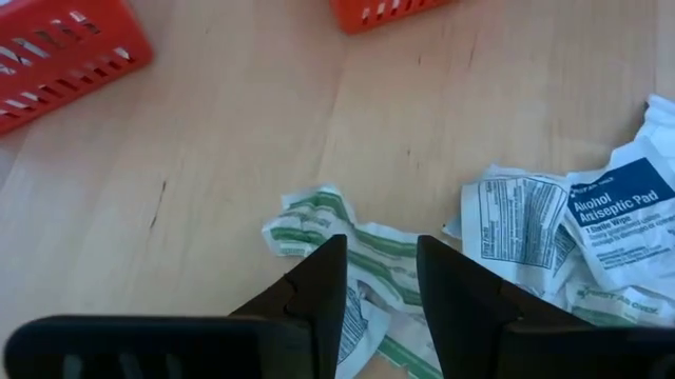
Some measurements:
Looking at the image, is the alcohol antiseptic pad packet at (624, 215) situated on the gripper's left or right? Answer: The lateral correction needed for the alcohol antiseptic pad packet at (624, 215) is to the right.
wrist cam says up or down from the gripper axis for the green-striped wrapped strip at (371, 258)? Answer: In the gripper's camera frame, the direction toward the green-striped wrapped strip at (371, 258) is down.
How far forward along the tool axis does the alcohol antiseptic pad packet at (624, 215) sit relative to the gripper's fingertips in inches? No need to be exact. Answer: The forward distance from the fingertips along the tool axis to the alcohol antiseptic pad packet at (624, 215) is 1 inch.
